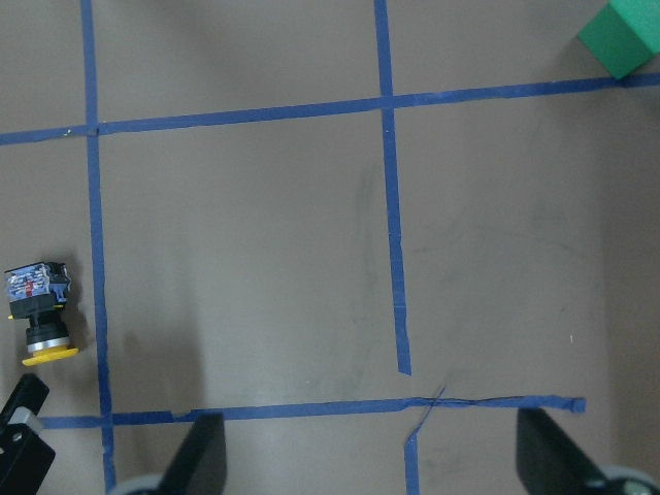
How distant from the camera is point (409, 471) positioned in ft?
1.240

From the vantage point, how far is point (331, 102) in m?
0.385

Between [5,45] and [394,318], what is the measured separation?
1.309 ft

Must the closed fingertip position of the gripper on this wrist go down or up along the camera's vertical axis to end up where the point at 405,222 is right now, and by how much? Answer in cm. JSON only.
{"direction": "up", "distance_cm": 7.9}

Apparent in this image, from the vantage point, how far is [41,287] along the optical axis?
368 millimetres

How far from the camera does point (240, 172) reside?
38.9cm

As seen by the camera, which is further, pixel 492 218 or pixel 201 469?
pixel 492 218

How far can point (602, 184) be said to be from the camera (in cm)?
37.1

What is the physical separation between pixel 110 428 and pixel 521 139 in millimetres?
405

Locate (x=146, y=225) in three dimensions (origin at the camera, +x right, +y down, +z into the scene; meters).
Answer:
(-0.152, -0.020, 0.394)

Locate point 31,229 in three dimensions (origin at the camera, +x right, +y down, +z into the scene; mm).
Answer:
(-252, -17, 400)

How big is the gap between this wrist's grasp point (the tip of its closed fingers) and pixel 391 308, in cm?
22.3

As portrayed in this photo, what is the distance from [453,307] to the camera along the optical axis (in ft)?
1.237

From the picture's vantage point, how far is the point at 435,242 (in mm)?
379

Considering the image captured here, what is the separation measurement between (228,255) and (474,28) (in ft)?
0.876

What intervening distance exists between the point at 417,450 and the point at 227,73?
0.338 meters

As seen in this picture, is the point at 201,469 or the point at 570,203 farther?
the point at 570,203

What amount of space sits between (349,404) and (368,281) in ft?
0.328

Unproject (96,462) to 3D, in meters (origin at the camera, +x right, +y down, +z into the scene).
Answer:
(-0.194, 0.176, 0.394)

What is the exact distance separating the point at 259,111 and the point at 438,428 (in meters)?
0.291

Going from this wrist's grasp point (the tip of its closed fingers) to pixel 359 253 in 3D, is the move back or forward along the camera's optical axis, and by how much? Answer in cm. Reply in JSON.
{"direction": "forward", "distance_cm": 22.2}

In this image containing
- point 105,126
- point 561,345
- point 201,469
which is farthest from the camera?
point 105,126

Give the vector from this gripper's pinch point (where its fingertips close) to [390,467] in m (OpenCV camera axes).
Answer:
(0.034, 0.115, 0.218)

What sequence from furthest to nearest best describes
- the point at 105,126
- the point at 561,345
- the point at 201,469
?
the point at 105,126 > the point at 561,345 > the point at 201,469

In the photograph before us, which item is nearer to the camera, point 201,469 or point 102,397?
point 201,469

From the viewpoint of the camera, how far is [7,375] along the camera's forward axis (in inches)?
15.79

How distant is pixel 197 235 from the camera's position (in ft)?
1.282
